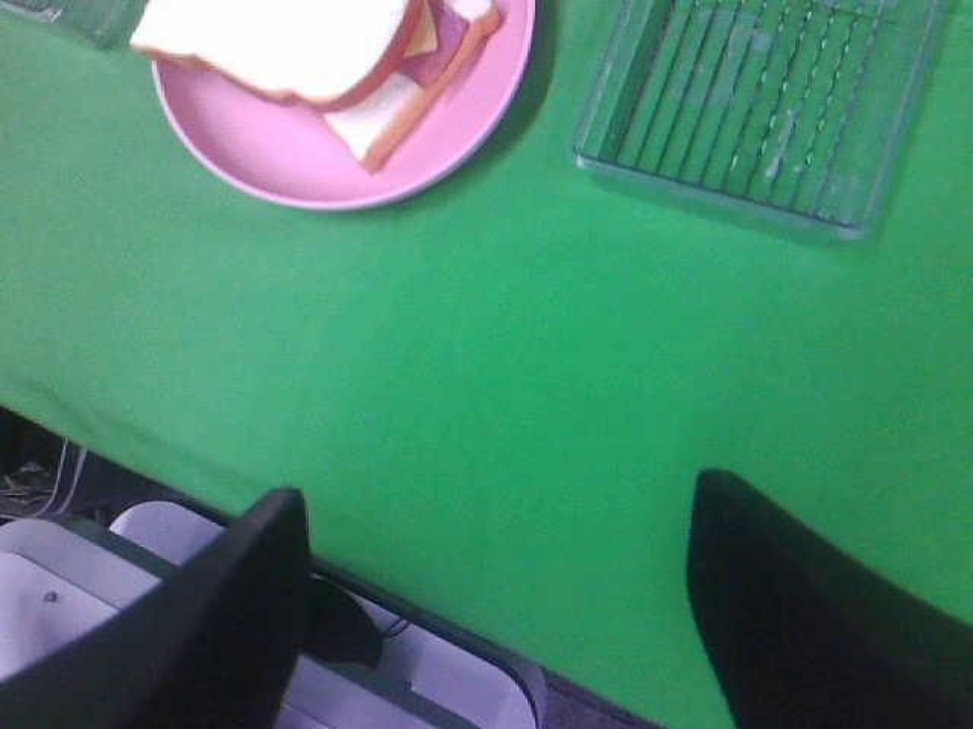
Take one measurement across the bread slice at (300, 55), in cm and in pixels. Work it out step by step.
Real size ≈ 13.2 cm
Endpoints: (151, 55), (403, 55)
Apparent size = 403 − 151 = 252 px
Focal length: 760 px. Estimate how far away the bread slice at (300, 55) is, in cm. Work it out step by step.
Depth = focal length × real size ÷ apparent size = 760 × 13.2 ÷ 252 = 39.8 cm
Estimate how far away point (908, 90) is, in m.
0.37
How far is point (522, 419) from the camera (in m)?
0.38
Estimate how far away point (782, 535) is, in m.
0.10
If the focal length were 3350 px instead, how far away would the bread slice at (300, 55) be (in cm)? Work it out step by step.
Depth = focal length × real size ÷ apparent size = 3350 × 13.2 ÷ 252 = 175.5 cm
